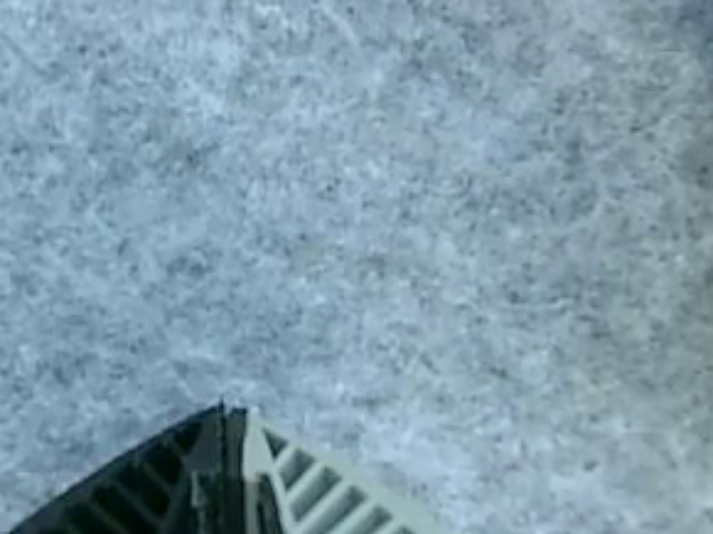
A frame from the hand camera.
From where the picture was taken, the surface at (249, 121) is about 119 mm away.
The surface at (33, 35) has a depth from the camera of 115 mm.
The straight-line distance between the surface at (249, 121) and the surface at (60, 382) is 35 mm.
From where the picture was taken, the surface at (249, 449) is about 112 mm away.
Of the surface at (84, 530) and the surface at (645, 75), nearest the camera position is the surface at (84, 530).
